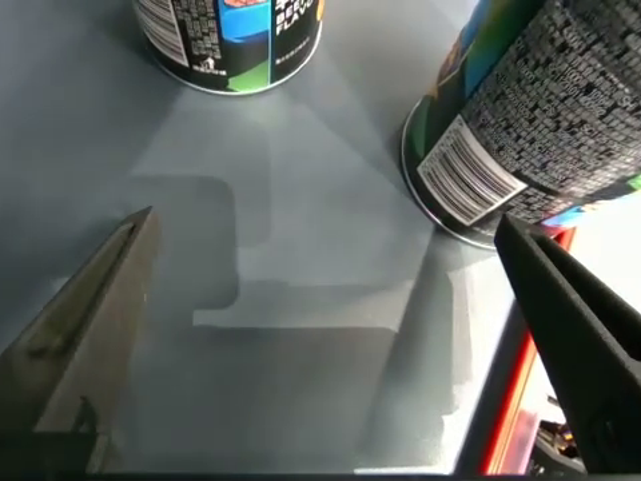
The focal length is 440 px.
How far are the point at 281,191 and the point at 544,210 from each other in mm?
83

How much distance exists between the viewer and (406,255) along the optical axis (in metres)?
0.151

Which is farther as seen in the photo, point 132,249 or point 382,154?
point 382,154

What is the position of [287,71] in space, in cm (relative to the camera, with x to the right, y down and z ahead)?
(-1.2, -6.2, 16.0)

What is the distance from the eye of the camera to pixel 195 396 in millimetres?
133

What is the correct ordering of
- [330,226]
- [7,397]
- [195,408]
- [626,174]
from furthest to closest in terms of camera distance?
1. [330,226]
2. [195,408]
3. [626,174]
4. [7,397]

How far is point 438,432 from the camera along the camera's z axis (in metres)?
0.135

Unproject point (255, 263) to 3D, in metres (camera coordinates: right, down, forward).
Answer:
(-0.022, 0.008, 0.147)

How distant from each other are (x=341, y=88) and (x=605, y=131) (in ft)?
0.335

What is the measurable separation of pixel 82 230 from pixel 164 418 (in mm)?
69

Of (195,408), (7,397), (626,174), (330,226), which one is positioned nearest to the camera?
(7,397)

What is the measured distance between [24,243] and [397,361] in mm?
131

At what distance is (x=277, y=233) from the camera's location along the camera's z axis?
15.1 centimetres

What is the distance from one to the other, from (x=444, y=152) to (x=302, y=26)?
6.4 centimetres

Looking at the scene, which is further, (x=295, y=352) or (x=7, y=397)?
(x=295, y=352)

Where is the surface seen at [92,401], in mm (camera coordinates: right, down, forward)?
(-45, 32, 82)

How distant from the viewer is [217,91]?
0.160 metres

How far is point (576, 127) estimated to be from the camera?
0.289 feet

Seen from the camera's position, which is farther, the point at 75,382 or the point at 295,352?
the point at 295,352

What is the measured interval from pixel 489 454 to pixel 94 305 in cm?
12.0

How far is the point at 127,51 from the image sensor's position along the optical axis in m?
0.167

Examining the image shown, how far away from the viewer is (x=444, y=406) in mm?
137

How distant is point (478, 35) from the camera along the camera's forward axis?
0.104 m
